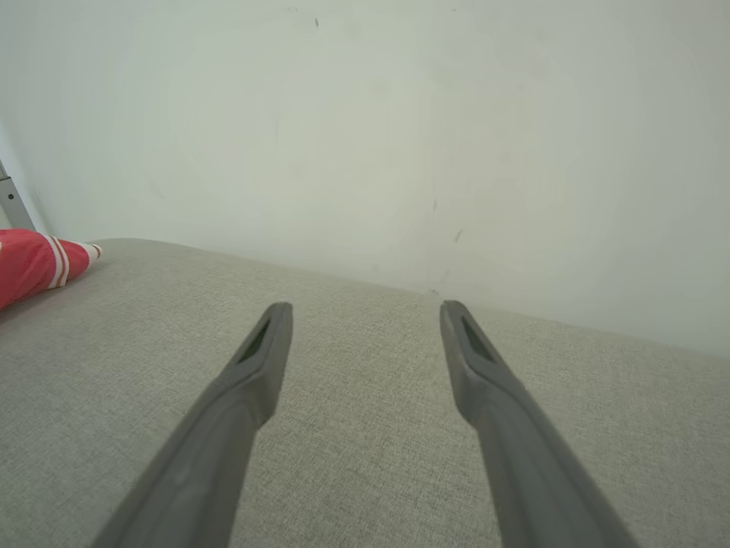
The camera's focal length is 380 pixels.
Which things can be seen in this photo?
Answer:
There is a pale wall, a grey fabric-like surface, a red item with white stripes, part of a grey metal-looking object and two gripper fingers.
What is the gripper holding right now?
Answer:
Nothing
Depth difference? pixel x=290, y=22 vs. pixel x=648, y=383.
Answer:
Around 21.7 cm deeper.
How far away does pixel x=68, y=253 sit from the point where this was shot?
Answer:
It's roughly 37.3 cm from the lens.
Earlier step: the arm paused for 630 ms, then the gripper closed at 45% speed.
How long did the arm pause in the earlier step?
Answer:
The arm paused for 630 ms.
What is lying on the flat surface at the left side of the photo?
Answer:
A red item with white stripes
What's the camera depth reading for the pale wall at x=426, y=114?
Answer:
41.8 cm, roughly.
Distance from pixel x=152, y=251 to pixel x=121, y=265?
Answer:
Around 4.0 cm.
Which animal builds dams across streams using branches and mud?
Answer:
Beavers build dams across streams using branches and mud.
